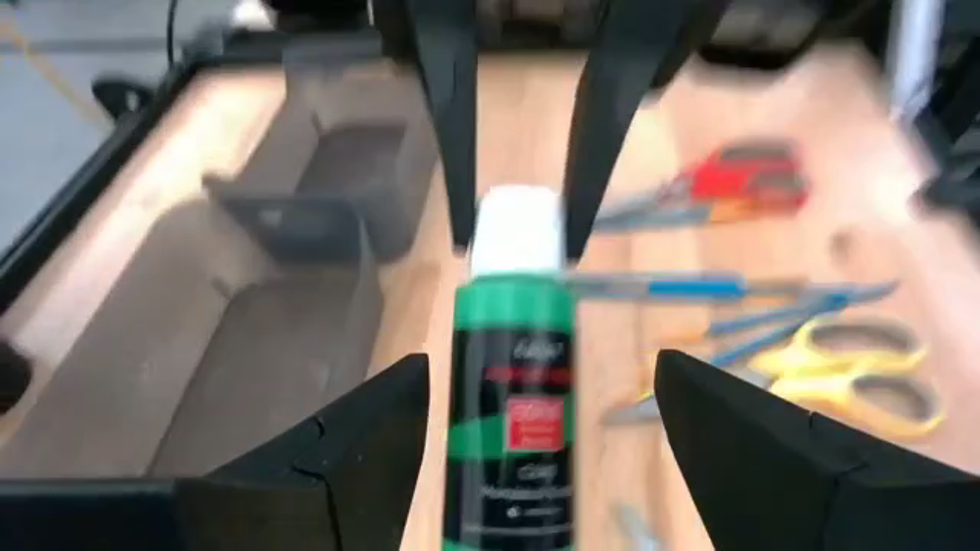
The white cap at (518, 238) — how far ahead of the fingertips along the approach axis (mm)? 25 millimetres
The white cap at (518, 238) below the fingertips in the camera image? no
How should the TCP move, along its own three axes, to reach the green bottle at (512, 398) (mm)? left by 6 millimetres, then down by 7 millimetres, then back by 2 millimetres
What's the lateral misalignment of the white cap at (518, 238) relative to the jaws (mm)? left by 4 millimetres
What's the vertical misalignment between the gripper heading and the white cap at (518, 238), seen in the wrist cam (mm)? up by 23 millimetres
